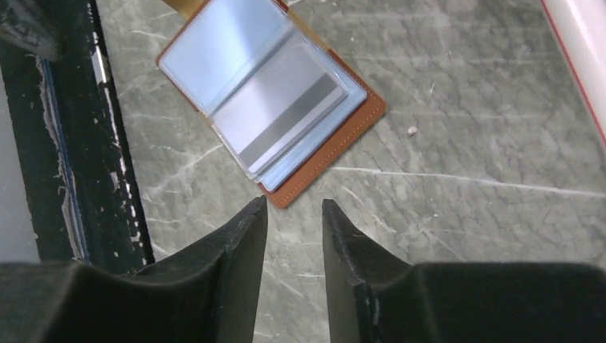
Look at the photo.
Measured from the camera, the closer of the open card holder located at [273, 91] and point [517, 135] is point [517, 135].
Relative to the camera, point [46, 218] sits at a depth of 32.1 centimetres.
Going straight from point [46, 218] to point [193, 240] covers 15.6 centimetres.
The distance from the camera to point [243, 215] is 12.1 centimetres.
